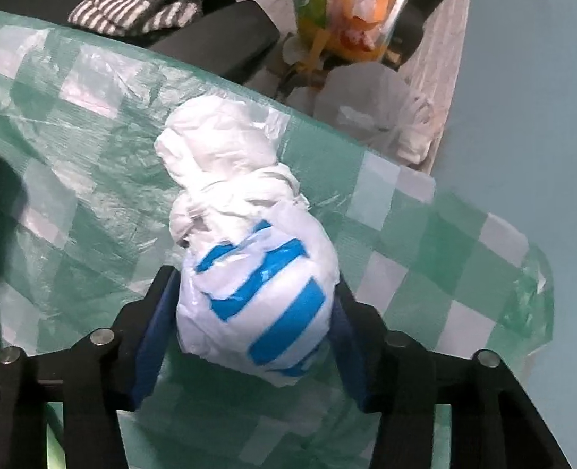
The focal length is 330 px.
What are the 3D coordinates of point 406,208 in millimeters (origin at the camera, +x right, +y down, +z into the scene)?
(50, -10, 133)

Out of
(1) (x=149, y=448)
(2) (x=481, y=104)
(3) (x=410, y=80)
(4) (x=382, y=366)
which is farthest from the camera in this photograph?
(3) (x=410, y=80)

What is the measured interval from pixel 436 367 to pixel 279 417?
0.253 feet

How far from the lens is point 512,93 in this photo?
0.975ft

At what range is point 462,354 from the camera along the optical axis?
0.452 ft

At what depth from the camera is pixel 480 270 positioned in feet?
0.455

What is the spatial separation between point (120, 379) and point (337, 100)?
511mm

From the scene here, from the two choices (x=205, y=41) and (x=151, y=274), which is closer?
(x=151, y=274)

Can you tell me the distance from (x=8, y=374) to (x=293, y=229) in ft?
0.294

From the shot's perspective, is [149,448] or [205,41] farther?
[205,41]

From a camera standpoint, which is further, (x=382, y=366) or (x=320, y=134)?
(x=320, y=134)

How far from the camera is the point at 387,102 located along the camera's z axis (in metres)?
0.454

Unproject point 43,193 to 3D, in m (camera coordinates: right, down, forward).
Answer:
(-0.104, -0.015, 0.112)

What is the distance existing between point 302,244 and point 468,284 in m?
0.093

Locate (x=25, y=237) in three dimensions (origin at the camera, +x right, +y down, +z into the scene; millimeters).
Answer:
(-114, 5, 110)

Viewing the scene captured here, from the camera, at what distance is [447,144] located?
43.2cm

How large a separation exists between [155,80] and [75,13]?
0.376 meters

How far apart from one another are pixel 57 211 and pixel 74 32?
90 mm

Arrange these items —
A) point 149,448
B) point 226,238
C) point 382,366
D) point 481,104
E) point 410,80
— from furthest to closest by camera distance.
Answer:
point 410,80 → point 481,104 → point 149,448 → point 226,238 → point 382,366

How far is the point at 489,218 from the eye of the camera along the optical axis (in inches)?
5.48

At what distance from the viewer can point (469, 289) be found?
13.8 centimetres

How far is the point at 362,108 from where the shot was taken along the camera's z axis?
469 mm

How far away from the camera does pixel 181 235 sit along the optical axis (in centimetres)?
10.5
